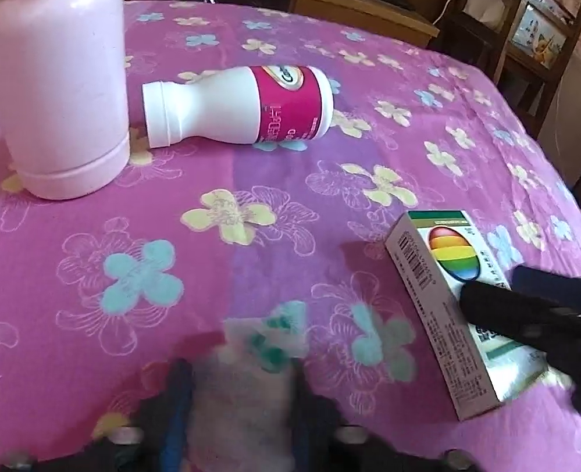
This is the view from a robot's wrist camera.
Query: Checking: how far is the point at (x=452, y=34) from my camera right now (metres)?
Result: 1.235 m
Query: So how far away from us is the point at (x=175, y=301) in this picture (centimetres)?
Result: 14.0 cm
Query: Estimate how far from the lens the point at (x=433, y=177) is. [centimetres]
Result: 25.6 cm
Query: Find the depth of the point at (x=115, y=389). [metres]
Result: 0.110 m
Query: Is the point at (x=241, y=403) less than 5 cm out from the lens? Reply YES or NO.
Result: NO
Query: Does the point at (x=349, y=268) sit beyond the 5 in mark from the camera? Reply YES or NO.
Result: YES
